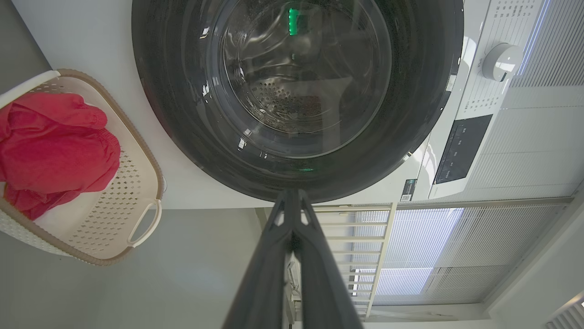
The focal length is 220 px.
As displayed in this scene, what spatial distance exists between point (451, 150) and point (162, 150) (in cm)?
62.5

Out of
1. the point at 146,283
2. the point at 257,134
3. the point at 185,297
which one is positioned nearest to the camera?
the point at 257,134

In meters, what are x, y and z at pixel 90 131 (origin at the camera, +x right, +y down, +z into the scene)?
(-0.355, -0.077, 0.364)

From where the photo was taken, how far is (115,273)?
1.731 ft

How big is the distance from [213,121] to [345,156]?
0.26 metres

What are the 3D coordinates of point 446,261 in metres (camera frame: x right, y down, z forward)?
(1.507, 0.852, 2.174)

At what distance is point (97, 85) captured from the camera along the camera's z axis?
0.36 metres

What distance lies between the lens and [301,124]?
0.44 m

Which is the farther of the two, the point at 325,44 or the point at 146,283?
the point at 146,283

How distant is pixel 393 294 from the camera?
8.579 ft

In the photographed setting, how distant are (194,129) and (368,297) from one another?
285.7 centimetres

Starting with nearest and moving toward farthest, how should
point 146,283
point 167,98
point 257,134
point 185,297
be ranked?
1. point 167,98
2. point 257,134
3. point 146,283
4. point 185,297

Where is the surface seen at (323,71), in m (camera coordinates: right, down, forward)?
(0.050, -0.186, 0.389)

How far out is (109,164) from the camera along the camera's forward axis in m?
0.39

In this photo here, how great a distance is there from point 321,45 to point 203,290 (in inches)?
39.62

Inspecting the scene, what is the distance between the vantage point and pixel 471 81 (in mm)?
382

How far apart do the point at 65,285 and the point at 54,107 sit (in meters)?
0.37

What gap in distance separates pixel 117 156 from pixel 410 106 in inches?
21.32

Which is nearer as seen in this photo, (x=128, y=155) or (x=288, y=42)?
(x=288, y=42)

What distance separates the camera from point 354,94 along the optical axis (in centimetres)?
39.3

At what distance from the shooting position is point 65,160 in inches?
12.55

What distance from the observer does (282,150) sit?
0.46m

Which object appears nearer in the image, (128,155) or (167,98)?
(167,98)
